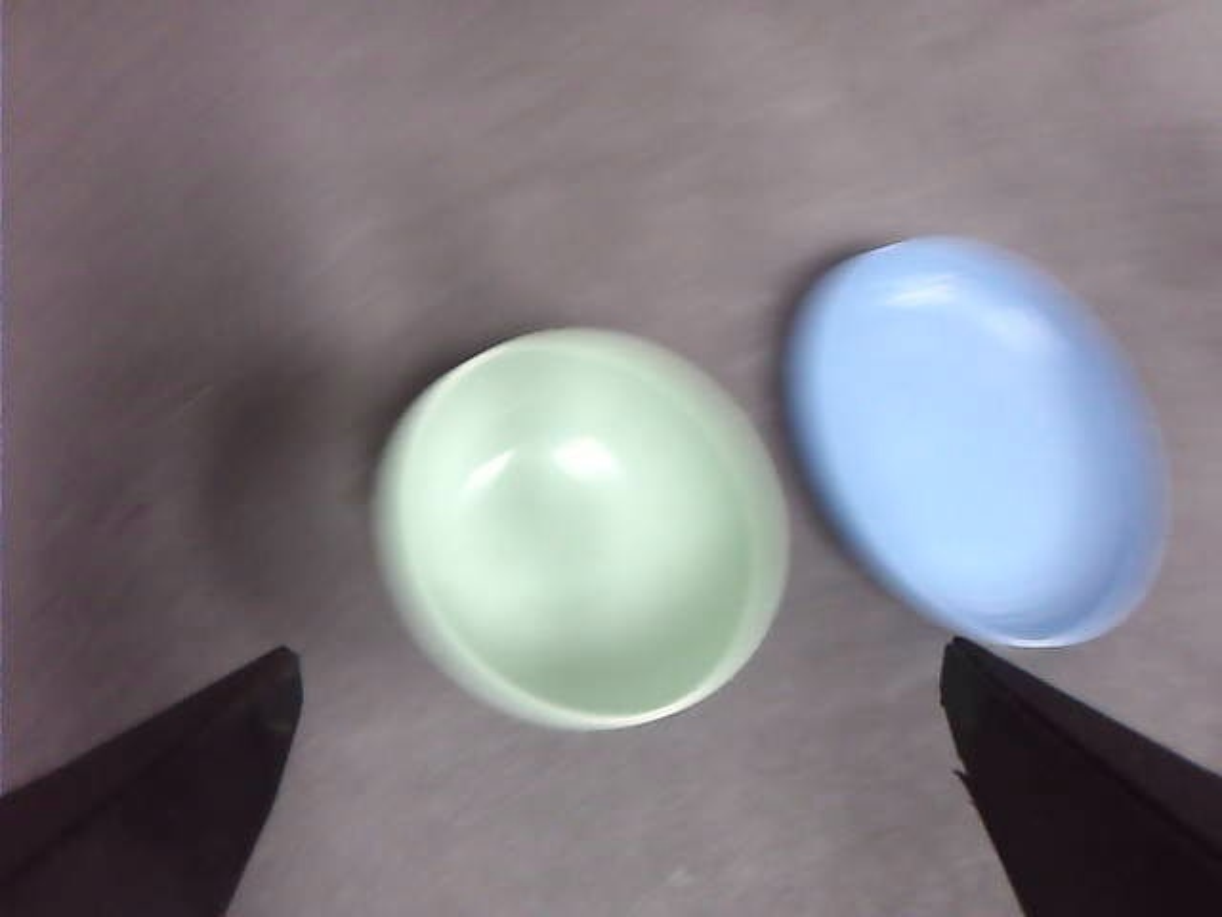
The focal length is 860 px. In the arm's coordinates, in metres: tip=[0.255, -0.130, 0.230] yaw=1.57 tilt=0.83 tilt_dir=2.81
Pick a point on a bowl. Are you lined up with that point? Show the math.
Bowl: pixel (583, 526)
Where the gripper would land if lowered vertically: (431, 769)
Error right in the picture ≈ 0.051 m
Error up in the picture ≈ 0.092 m
Picture right, in the arm's axes = (cos(yaw), sin(yaw)) = (cos(1.57), sin(1.57)) = (0.001, 1.000)
Picture up, in the arm's axes = (-sin(yaw), cos(yaw)) = (-1.000, 0.001)
Move = error right · picture right + error up · picture up = 0.051 · (0.001, 1.000) + 0.092 · (-1.000, 0.001) = (-0.092, 0.051) m
New position = tip + move = (0.255, -0.130) + (-0.092, 0.051) = (0.163, -0.079) m
Distance to move = √((-0.092)² + 0.051²) = 0.105 m
Lined up (within 0.02 m)? 0.105 ≥ 0.02, so no
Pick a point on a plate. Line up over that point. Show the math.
Plate: pixel (980, 442)
Where the gripper would land if lowered vertically: (431, 769)
Error right in the picture ≈ 0.245 m
Error up in the picture ≈ 0.153 m
Picture right, in the arm's axes = (cos(yaw), sin(yaw)) = (cos(1.57), sin(1.57)) = (0.001, 1.000)
Picture up, in the arm's axes = (-sin(yaw), cos(yaw)) = (-1.000, 0.001)
Move = error right · picture right + error up · picture up = 0.245 · (0.001, 1.000) + 0.153 · (-1.000, 0.001) = (-0.153, 0.245) m
New position = tip + move = (0.255, -0.130) + (-0.153, 0.245) = (0.102, 0.115) m
Distance to move = √((-0.153)² + 0.245²) = 0.289 m
Lined up already (within 0.02 m)? 0.289 ≥ 0.02, so no
